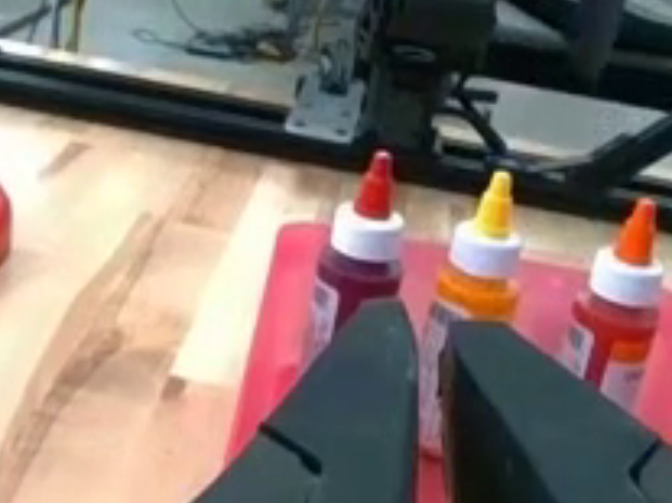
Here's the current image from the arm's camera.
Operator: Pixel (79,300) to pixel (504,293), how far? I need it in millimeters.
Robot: 207
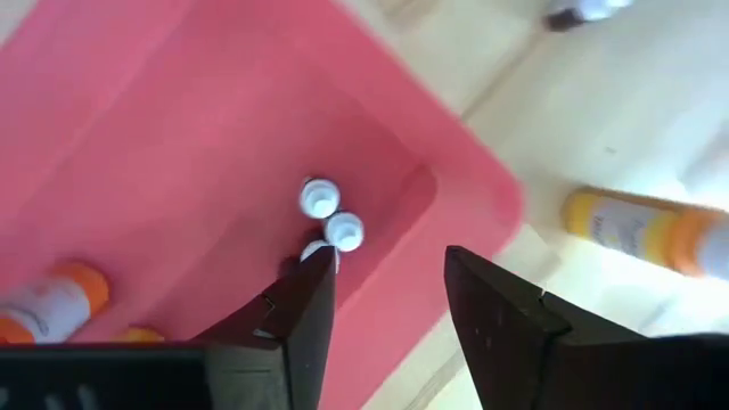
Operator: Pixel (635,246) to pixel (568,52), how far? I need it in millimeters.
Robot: 118
